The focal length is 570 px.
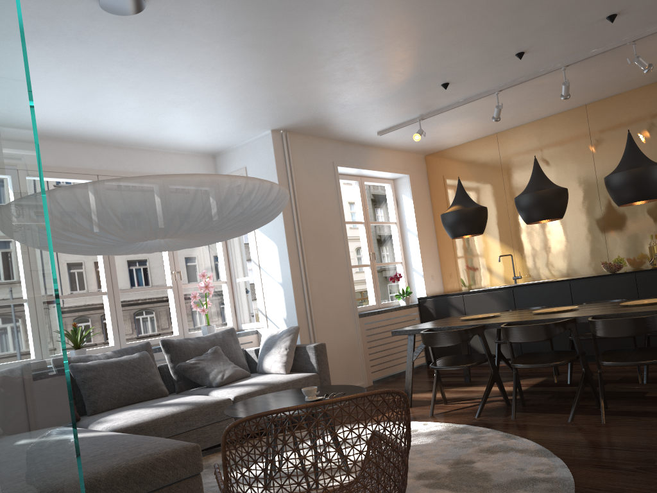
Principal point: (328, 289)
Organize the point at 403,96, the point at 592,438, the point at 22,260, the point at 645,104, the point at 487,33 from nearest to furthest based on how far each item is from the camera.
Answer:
the point at 22,260
the point at 592,438
the point at 487,33
the point at 403,96
the point at 645,104

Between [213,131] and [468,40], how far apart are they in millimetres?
2525

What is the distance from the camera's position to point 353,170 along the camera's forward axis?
669 centimetres

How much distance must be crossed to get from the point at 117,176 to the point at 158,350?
67.8 inches

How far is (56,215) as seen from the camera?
2398 millimetres

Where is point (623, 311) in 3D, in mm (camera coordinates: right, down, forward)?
(1971, 150, 3793)

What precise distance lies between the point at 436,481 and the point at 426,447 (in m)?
0.65

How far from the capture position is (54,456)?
124 centimetres

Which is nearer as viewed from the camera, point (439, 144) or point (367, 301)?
point (439, 144)

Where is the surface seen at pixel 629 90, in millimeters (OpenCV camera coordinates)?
(3210, -2117, 6059)

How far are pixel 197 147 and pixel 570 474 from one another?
4708mm

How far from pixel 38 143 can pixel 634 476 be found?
2.82 metres

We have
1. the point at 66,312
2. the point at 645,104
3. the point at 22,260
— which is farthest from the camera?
the point at 66,312

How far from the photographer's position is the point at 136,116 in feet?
15.8

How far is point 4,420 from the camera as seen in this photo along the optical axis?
1432 millimetres

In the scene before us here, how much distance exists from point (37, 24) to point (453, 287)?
5.77 metres

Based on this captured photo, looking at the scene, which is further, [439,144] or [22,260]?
[439,144]

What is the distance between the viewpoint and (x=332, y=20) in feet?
11.9

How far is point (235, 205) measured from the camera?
2.63 m

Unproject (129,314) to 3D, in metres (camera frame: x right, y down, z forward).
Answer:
(-18.07, 2.28, 51.63)

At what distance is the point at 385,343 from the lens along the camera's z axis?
6.66 m

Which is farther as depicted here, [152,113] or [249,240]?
[249,240]

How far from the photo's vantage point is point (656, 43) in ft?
15.7
